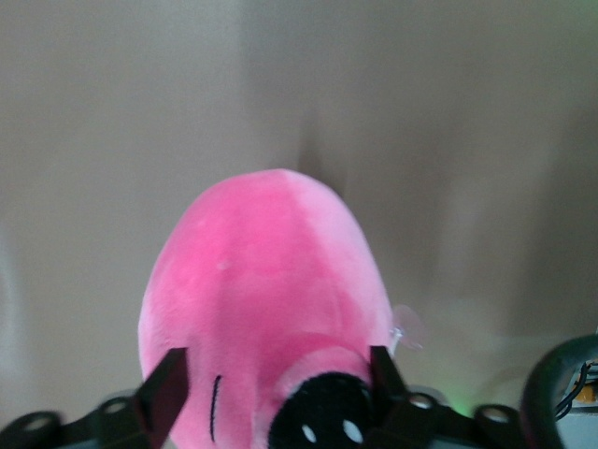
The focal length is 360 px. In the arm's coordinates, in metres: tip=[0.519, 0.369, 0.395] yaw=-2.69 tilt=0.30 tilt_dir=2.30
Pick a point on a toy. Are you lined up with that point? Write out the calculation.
Toy: pixel (263, 271)
Spot straight below the gripper: (267, 161)
Error right in the image ≈ -0.004 m
Error up in the image ≈ 0.035 m, after correcting for the viewing angle (in raw pixels, the point is below the landing spot)
Image right, in the arm's axes = (cos(yaw), sin(yaw)) = (cos(-2.69), sin(-2.69)) = (-0.900, -0.436)
Image up, in the arm's axes = (-sin(yaw), cos(yaw)) = (0.436, -0.900)
Move = error right × image right + error up × image up = -0.004 × (-0.900, -0.436) + 0.035 × (0.436, -0.900) = (0.019, -0.030) m
Goal = tip + move = (0.519, 0.369) + (0.019, -0.030) = (0.538, 0.339) m
Distance to move = √(0.019² + (-0.030)²) = 0.036 m
Lined up (within 0.02 m)? 0.036 ≥ 0.02, so no
